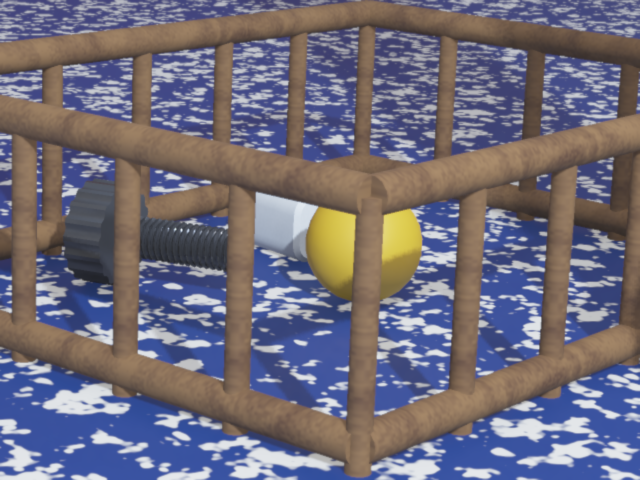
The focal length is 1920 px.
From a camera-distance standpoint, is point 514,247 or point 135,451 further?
point 514,247

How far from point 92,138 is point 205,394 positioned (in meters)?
0.085

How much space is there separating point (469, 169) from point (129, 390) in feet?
0.422

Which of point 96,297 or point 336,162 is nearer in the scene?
point 96,297

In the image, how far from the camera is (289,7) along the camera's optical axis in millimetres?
1491

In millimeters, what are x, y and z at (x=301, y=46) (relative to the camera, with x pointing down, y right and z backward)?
(-85, -8, -843)

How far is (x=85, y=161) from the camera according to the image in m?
0.920

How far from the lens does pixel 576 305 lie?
71.2cm

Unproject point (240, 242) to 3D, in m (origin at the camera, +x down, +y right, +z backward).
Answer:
(0.001, -0.023, -0.549)

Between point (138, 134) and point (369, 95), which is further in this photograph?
point (369, 95)

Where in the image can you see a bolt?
(156, 237)

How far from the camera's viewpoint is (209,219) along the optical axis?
2.684 feet

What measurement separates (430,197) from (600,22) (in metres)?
0.977

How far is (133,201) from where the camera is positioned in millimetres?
578

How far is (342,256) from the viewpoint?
68.3cm

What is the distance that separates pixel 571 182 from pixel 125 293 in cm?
14.1

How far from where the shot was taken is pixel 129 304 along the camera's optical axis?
0.586 meters

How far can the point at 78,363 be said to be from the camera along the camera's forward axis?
599mm
